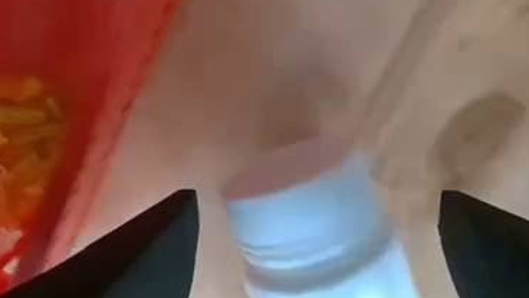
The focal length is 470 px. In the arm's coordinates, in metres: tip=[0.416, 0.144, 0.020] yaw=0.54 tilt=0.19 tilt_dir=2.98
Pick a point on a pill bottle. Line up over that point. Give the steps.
Pill bottle: at (325, 264)
Spot straight below the gripper: (326, 207)
Offset right in the image ≈ 0.001 m
Offset up in the image ≈ -0.009 m
Image right, in the arm's axes = (cos(yaw), sin(yaw)) = (cos(0.54), sin(0.54)) = (0.858, 0.514)
Image up, in the arm's axes = (-sin(yaw), cos(yaw)) = (-0.514, 0.858)
Move = offset right · image right + offset up · image up = 0.001 · (0.858, 0.514) + (-0.009) · (-0.514, 0.858) = (0.005, -0.007) m
Target = tip + move = (0.416, 0.144) + (0.005, -0.007) = (0.421, 0.137) m
Length of the move = √(0.005² + (-0.007)²) = 0.009 m
Lined up before moving (within 0.02 m)? 0.009 < 0.02, so yes
